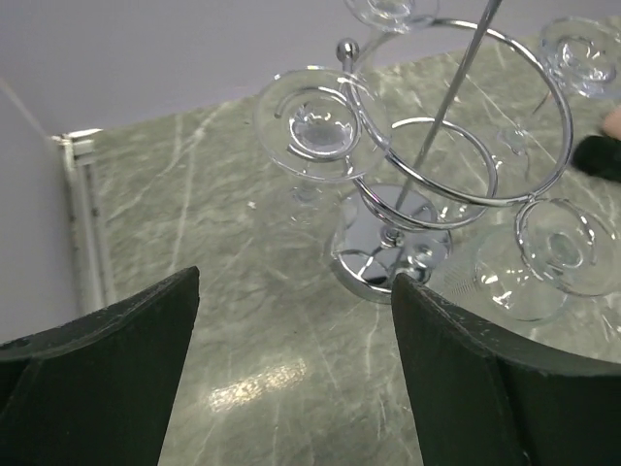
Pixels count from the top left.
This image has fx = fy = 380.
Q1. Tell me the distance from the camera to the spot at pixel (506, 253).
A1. I'd estimate 0.236 meters.

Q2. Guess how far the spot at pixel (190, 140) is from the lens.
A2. Estimated at 0.496 meters.

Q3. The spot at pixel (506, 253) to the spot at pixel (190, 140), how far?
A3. 0.405 meters or so.

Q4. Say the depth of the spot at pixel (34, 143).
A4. The camera is 0.440 meters from the spot at pixel (34, 143).

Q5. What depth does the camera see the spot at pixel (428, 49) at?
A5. It's roughly 0.580 meters from the lens.

